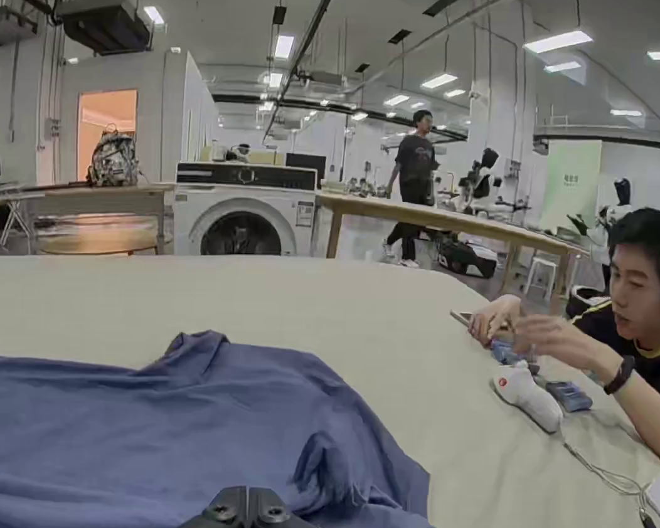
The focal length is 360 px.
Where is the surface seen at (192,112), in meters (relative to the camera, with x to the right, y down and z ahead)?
(-2.427, -3.003, 6.182)

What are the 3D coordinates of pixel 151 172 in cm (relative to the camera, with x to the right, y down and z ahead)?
(-299.2, -171.1, 561.2)

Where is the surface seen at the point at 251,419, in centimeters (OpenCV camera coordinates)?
(-7.3, 15.1, 31.9)

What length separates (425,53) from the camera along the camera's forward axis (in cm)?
682.8

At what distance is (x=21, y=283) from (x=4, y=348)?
1.146ft

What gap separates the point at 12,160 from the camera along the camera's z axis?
13.679ft

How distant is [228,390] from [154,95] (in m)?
6.526

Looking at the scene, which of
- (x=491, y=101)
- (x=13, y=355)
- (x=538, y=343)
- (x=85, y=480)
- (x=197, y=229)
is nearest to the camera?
(x=85, y=480)

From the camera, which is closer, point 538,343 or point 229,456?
point 229,456

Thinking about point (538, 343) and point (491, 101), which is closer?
point (538, 343)

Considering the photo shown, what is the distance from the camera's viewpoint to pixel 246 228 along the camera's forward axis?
59.34 inches

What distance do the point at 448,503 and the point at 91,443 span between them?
1.082ft

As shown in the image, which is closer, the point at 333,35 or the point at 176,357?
the point at 176,357

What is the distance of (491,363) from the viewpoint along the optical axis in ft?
1.813

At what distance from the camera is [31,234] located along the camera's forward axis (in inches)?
57.16

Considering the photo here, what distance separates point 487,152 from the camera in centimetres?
413.3

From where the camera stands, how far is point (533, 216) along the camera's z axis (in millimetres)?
4951

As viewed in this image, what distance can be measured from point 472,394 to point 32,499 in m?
0.512

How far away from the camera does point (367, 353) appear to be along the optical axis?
51.5 cm

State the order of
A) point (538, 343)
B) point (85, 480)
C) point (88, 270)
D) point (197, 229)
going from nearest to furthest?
point (85, 480) < point (538, 343) < point (88, 270) < point (197, 229)

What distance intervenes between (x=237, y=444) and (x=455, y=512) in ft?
0.684

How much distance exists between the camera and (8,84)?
12.702 feet

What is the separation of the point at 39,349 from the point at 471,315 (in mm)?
808
